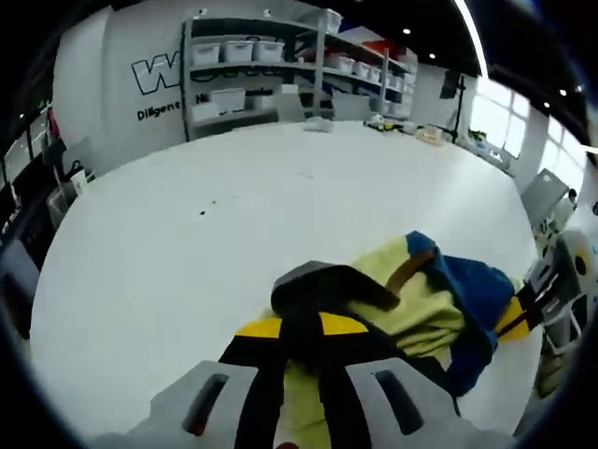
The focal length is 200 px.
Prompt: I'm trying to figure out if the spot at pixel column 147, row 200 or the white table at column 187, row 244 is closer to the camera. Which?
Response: the white table at column 187, row 244

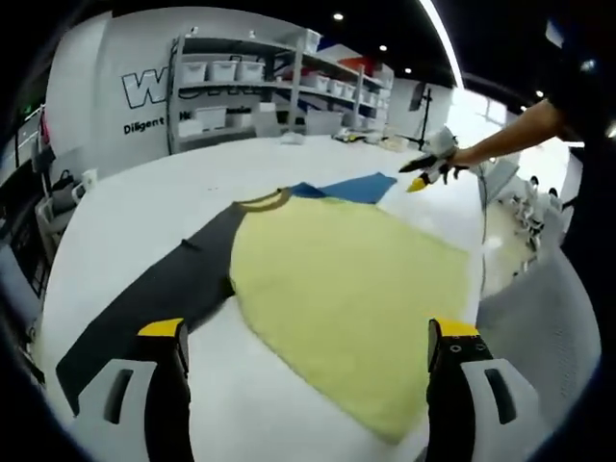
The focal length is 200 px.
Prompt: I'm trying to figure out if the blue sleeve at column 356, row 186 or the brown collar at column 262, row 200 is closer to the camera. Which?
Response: the brown collar

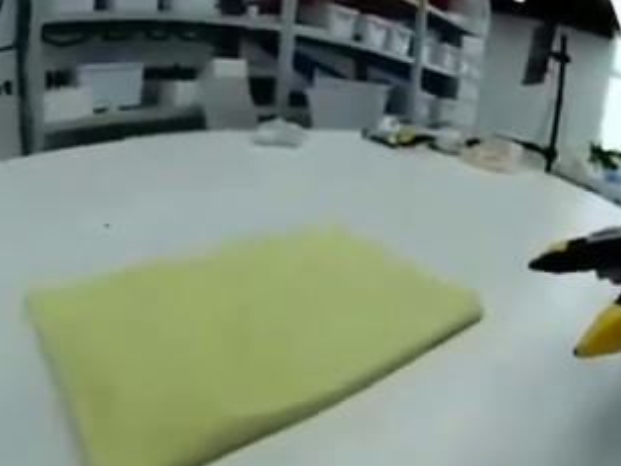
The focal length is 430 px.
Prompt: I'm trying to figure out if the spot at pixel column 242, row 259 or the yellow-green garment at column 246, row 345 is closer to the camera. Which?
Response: the yellow-green garment at column 246, row 345

